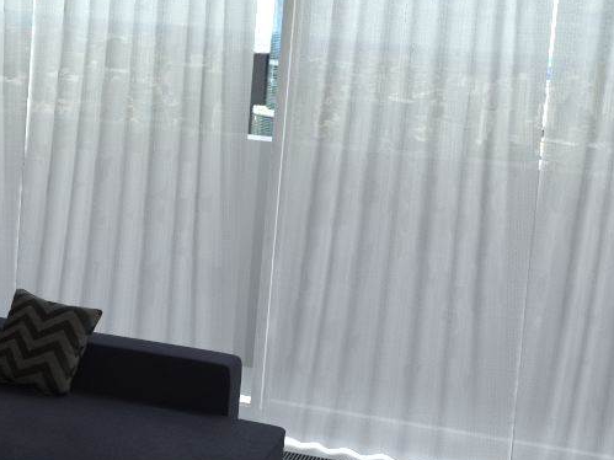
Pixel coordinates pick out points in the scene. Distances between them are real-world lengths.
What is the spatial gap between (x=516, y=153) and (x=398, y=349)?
1.02 metres

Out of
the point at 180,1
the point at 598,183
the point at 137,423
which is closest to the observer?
the point at 137,423

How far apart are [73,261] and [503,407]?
2106 millimetres

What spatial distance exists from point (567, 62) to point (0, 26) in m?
2.65

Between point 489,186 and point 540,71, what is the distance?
52 cm

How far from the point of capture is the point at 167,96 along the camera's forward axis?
4987 millimetres

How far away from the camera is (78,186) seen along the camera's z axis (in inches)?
202

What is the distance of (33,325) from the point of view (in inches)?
176

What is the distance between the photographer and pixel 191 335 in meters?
5.09

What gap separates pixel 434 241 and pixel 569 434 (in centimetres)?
98

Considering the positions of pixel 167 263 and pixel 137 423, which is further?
pixel 167 263

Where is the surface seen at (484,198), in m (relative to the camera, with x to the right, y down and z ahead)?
(0.75, -0.14, 4.62)

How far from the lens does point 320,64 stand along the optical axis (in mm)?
4788

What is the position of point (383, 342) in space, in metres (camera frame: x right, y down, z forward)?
(0.33, 0.49, 4.84)

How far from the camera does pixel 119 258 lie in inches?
202

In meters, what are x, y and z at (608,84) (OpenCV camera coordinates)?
(1.25, -0.61, 4.51)

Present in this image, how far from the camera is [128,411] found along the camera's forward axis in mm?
4282

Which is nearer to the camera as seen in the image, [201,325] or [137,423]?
[137,423]

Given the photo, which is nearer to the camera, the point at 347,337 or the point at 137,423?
the point at 137,423

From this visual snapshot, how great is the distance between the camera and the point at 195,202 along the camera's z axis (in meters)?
4.99

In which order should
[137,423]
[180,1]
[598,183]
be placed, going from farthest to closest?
[180,1] → [598,183] → [137,423]

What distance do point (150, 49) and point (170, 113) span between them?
0.32 m

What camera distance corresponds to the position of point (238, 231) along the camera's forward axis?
196 inches
